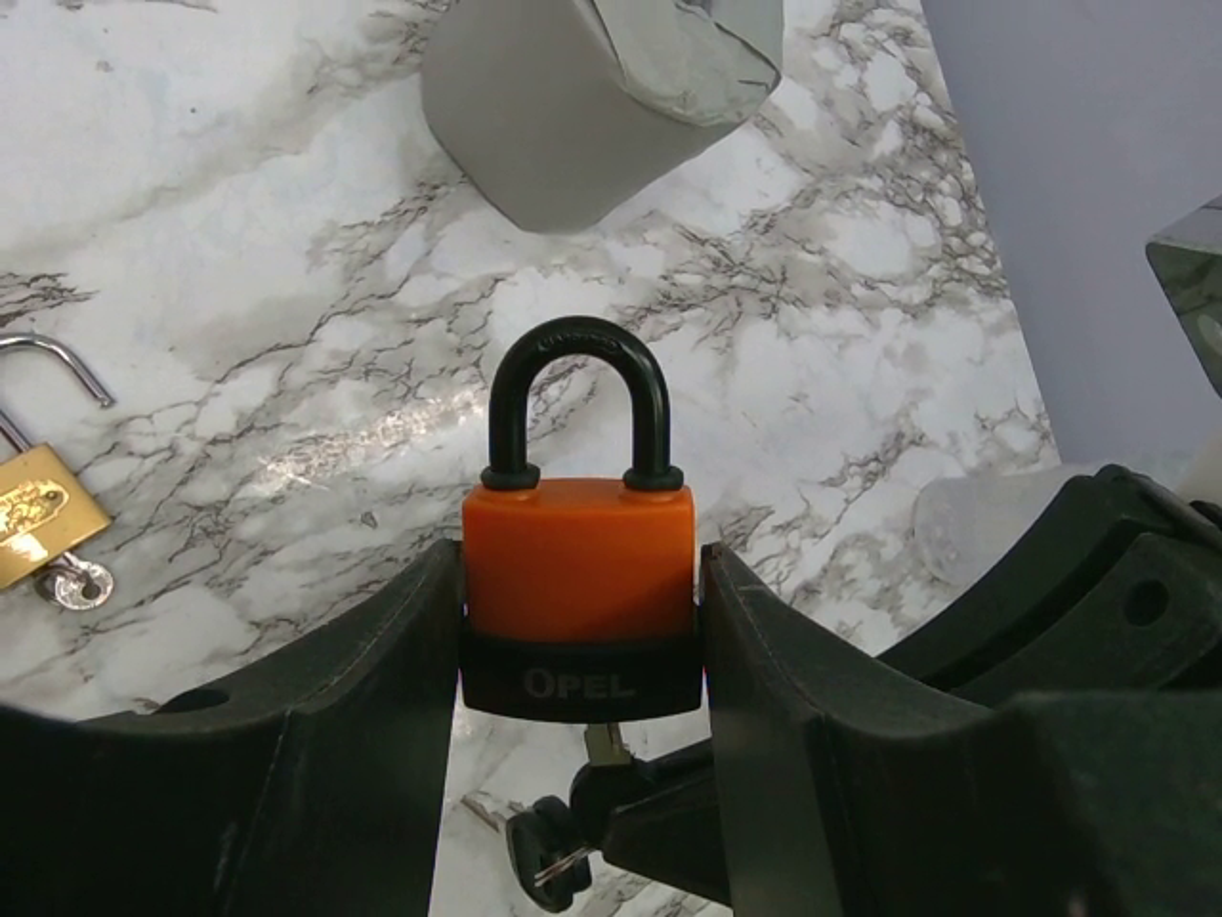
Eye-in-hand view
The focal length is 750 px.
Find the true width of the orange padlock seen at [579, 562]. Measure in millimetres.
41
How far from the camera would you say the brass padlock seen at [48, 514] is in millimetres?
222
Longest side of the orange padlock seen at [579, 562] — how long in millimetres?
72
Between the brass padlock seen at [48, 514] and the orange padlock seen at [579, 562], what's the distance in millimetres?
187
